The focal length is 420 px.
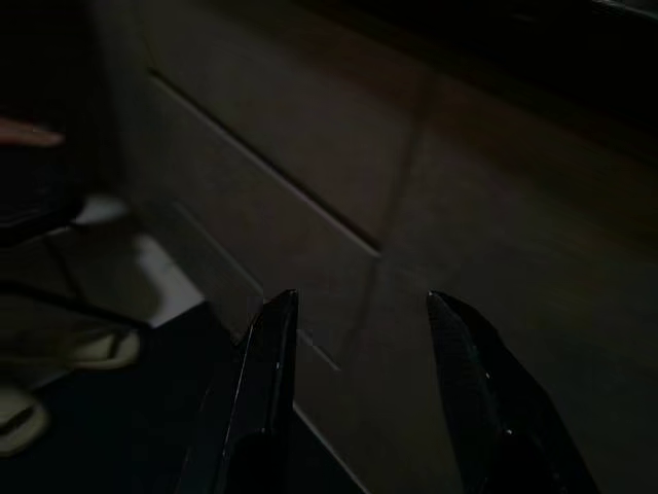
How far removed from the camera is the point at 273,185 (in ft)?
1.621

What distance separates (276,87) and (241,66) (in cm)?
5.8

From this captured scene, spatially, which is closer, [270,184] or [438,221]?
[438,221]

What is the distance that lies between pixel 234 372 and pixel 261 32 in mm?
381

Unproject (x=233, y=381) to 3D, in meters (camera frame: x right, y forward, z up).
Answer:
(-0.018, 0.075, -0.026)

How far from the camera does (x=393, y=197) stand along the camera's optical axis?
0.359 metres

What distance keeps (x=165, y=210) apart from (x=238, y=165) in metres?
0.384

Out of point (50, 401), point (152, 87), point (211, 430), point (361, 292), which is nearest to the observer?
point (211, 430)

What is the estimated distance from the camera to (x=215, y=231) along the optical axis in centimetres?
70.1

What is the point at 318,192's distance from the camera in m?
0.435

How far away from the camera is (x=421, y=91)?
0.956 feet

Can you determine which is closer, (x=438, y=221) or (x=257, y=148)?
(x=438, y=221)

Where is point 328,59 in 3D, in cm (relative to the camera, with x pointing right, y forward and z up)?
(-0.2, 34.0, 14.8)

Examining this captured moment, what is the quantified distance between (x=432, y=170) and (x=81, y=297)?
884 millimetres

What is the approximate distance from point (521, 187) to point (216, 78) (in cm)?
36.6

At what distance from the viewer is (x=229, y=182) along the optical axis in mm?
576

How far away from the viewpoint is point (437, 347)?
0.106m

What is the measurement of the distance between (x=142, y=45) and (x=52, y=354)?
64.6 centimetres

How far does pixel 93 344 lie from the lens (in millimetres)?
852

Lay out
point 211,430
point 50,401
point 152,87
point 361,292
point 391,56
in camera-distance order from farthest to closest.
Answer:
point 50,401
point 152,87
point 361,292
point 391,56
point 211,430

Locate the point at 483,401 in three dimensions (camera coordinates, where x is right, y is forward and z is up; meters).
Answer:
(0.028, 0.075, -0.030)

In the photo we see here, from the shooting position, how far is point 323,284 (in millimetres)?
513

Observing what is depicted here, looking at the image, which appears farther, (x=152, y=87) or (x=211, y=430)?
(x=152, y=87)
